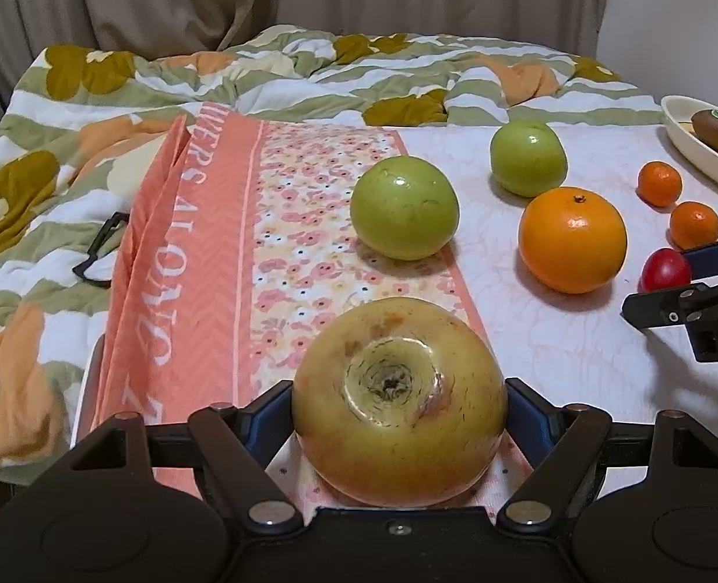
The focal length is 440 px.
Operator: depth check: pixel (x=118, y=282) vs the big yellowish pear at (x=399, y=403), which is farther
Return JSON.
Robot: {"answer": "pixel (x=118, y=282)"}
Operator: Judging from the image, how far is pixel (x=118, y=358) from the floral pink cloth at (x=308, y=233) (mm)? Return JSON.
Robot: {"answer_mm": 132}
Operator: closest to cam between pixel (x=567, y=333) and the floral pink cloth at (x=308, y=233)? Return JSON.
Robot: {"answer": "pixel (x=567, y=333)"}
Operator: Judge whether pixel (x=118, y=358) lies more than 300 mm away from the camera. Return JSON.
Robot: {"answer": false}
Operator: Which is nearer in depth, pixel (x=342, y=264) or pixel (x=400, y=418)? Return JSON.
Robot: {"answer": "pixel (x=400, y=418)"}
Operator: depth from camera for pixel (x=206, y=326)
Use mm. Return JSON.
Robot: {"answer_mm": 206}
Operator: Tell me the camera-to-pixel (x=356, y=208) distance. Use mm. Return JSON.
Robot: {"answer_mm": 211}
